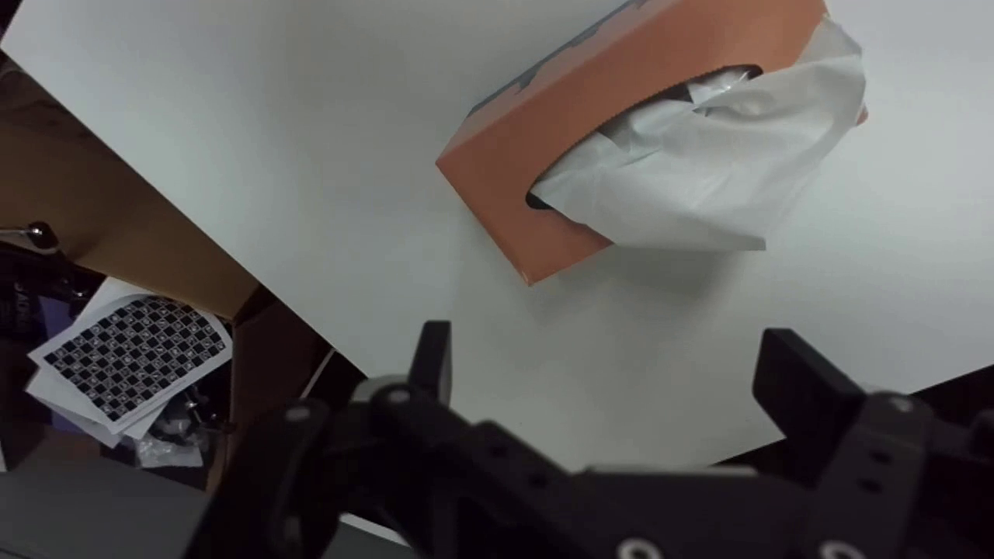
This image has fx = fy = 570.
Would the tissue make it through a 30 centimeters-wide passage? yes
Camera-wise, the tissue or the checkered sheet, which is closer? tissue
